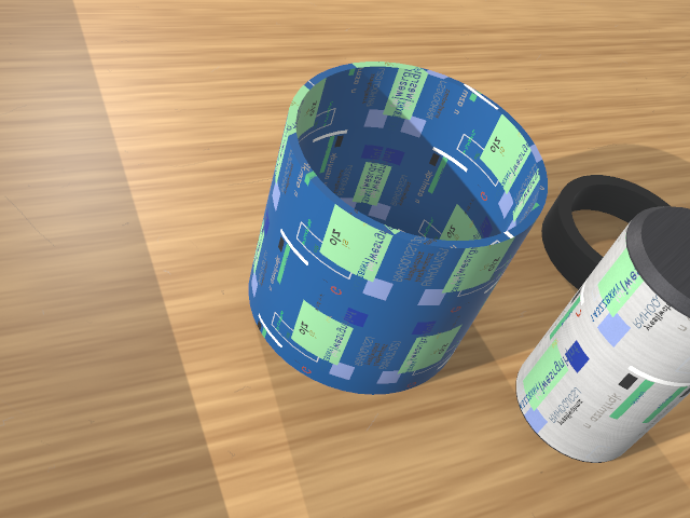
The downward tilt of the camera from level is 47 degrees.
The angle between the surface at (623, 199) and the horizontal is 90 degrees.
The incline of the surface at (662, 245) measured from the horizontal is 0 degrees.
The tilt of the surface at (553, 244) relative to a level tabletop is 90 degrees.
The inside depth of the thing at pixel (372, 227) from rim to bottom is 105 mm.
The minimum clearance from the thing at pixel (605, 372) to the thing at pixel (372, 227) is 34 mm.
